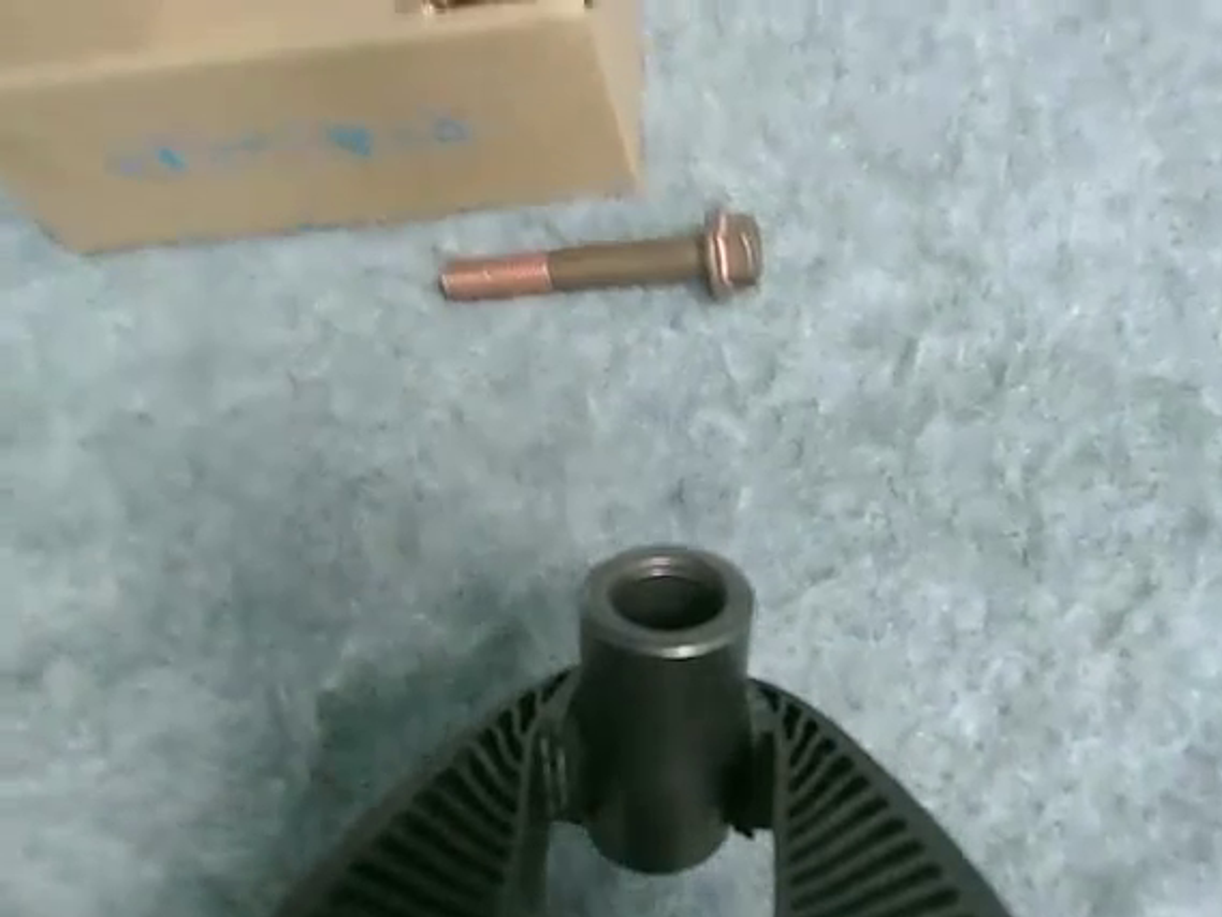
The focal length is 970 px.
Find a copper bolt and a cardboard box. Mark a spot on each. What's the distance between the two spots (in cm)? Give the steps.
Copper bolt: pixel (604, 263), depth ~ 21.9 cm
Cardboard box: pixel (325, 151), depth ~ 22.2 cm
Offset in the image plane ~ 6.9 cm
Depth offset = 22.2 - 21.9 = 0.3 cm
Total distance = sqrt(offset in the image plane**2 + depth offset**2) = sqrt(6.9**2 + 0.3**2) = 6.9 cm
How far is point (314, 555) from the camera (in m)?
0.206
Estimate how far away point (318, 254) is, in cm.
24.3
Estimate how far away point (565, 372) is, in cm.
21.7
